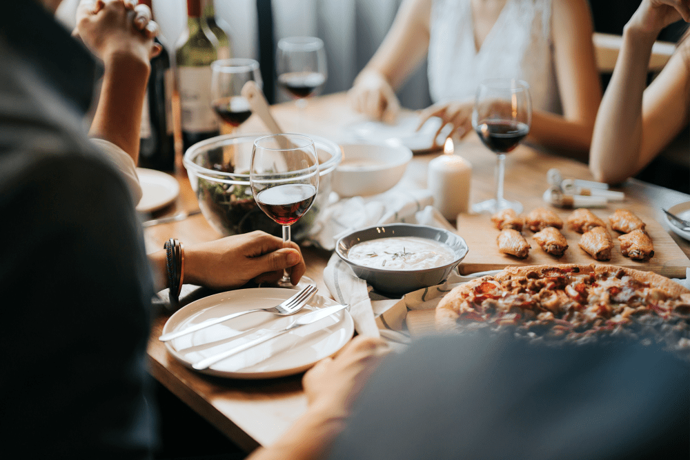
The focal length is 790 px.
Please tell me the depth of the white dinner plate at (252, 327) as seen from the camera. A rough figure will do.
97cm
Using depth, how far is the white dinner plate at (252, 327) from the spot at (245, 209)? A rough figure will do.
28cm
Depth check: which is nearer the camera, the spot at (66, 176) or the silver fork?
The spot at (66, 176)
